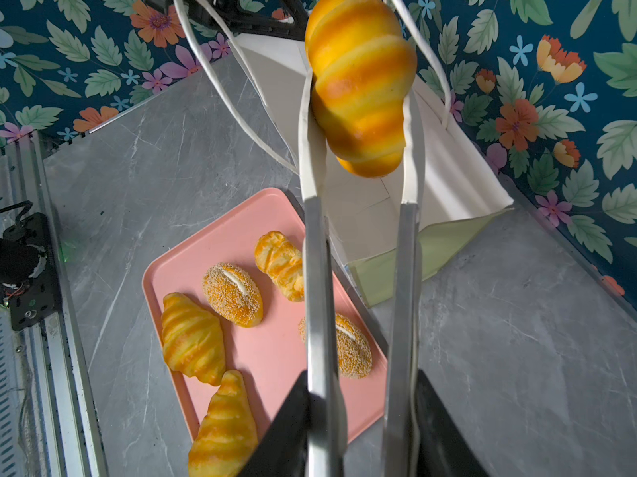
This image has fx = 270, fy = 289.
### hey which is further back, point (564,112) or the ridged croissant at (359,86)
A: point (564,112) B: the ridged croissant at (359,86)
A: point (564,112)

### Is the distance from the camera to point (631,19) smaller than the distance from the camera to point (504,334)?
A: No B: Yes
B: Yes

### Distance of point (116,270) from the lens?
A: 89.5 cm B: 53.4 cm
B: 53.4 cm

